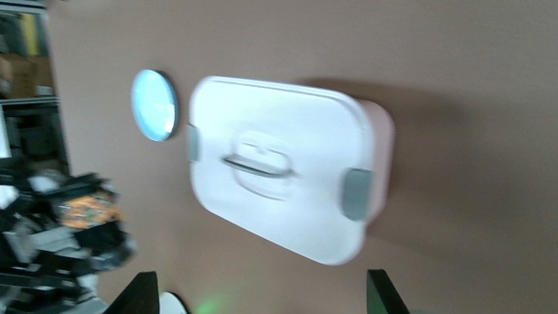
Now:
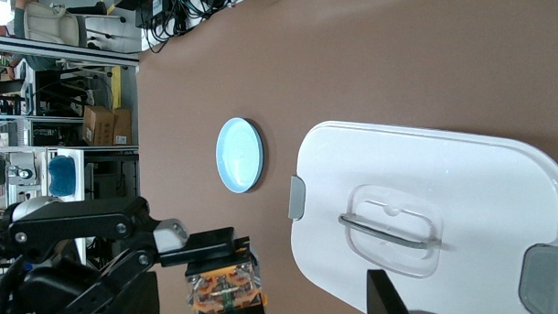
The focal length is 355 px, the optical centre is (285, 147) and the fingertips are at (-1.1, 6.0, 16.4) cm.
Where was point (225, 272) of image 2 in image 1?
[88, 201]
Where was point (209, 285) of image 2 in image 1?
[78, 210]
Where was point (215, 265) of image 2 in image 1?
[77, 197]
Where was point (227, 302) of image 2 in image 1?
[93, 220]
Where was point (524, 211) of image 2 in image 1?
[341, 145]
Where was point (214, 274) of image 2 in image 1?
[80, 203]
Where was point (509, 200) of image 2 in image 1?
[332, 137]
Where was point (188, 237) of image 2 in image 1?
[66, 181]
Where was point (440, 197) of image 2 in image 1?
[292, 138]
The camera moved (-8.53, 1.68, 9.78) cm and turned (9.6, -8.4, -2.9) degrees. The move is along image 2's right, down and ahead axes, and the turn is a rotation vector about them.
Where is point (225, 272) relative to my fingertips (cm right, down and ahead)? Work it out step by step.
In image 1: (88, 201)
Lens distortion: small
With the camera's turn undone = (88, 201) rotated by (-9.6, 8.4, 2.9) degrees = (142, 250)
Disparity in x = 142 - 225 = -83 px
Pixels from centre = 142 - 285 = -143 px
Depth = (focal length × move right - pixels from centre × move ahead) / disparity = (355 × (-8.53) - (-143) × 9.78) / (-83) = (-3028.15 - (-1398.54)) / (-83) = -1629.61 / (-83) = 19.6 cm
Right of the camera = (x - centre x) × depth / focal length = (225 - 285) × 19.6 / 355 = -3.3 cm
Down from the camera = (y - centre y) × depth / focal length = (272 - 147) × 19.6 / 355 = 6.9 cm
Offset = (right, down, depth) - fingertips = (-3.3, 6.9, 19.6) - (-1.1, 6.0, 16.4) = (-2.2, 0.9, 3.2) cm
Between the fingers? no
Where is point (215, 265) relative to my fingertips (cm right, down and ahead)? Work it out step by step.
In image 1: (77, 197)
Lens distortion: small
With the camera's turn undone = (77, 197) rotated by (-9.6, 8.4, 2.9) degrees = (133, 245)
Disparity in x = 133 - 215 = -82 px
Pixels from centre = 133 - 285 = -152 px
Depth = (focal length × move right - pixels from centre × move ahead) / disparity = (355 × (-8.53) - (-152) × 9.78) / (-82) = (-3028.15 - (-1486.56)) / (-82) = -1541.59 / (-82) = 18.8 cm
Right of the camera = (x - centre x) × depth / focal length = (215 - 285) × 18.8 / 355 = -3.7 cm
Down from the camera = (y - centre y) × depth / focal length = (265 - 147) × 18.8 / 355 = 6.2 cm
Offset = (right, down, depth) - fingertips = (-3.7, 6.2, 18.8) - (-1.1, 6.0, 16.4) = (-2.6, 0.2, 2.4) cm
Between the fingers? no
